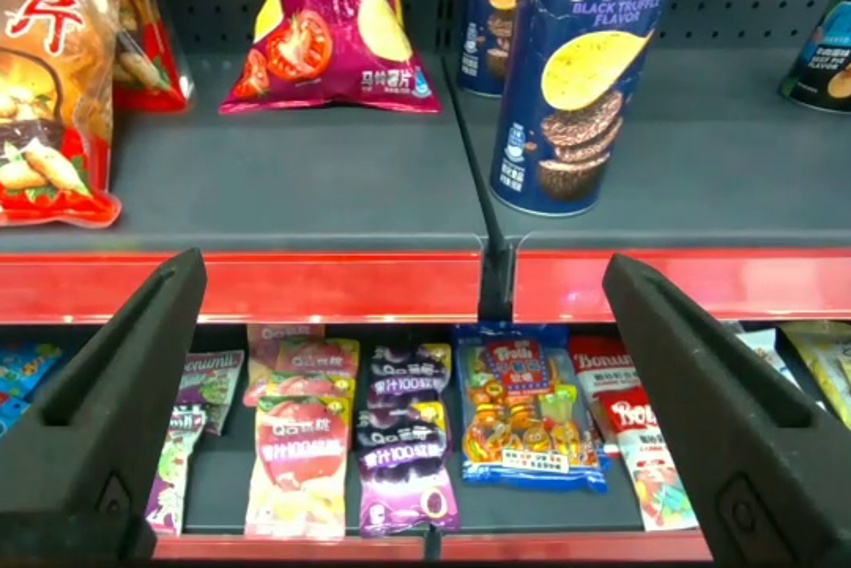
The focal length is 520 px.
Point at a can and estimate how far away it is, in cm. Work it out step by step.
Pixel: (579, 46)
Edges: (504, 92), (623, 111)
Size in pixels = √((623 − 504)² + (111 − 92)²) = 121 px
Real size ≈ 5.9 cm
Distance = focal length × real size / size in pixels = 520 × 5.9 / 121 = 25.4 cm
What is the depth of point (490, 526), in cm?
57.7
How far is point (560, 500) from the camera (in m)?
0.592
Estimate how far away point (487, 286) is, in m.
0.284
